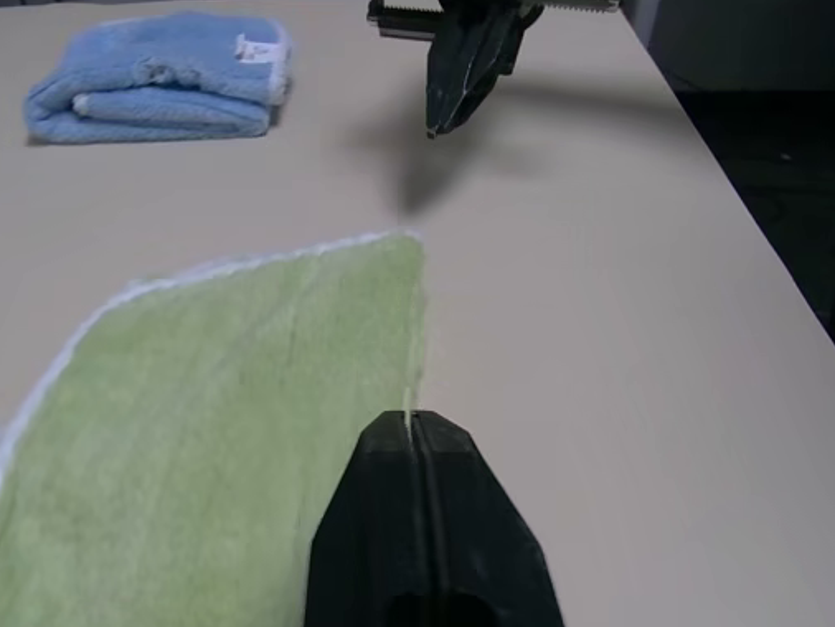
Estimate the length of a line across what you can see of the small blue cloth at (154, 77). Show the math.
Actual size ≈ 16.1 cm
Edges: (43, 82), (287, 72)
Apparent size = √((287 - 43)² + (82 - 72)²) = 244 px
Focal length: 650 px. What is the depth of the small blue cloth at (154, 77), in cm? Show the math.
Distance from the camera = focal length × actual size / apparent size = 650 × 16.1 / 244 = 42.9 cm
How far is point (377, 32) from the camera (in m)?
0.572
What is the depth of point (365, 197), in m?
0.362
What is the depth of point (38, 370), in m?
0.271
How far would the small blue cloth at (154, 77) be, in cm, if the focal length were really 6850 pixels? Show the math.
Distance from the camera = focal length × actual size / apparent size = 6850 × 16.1 / 244 = 452.0 cm
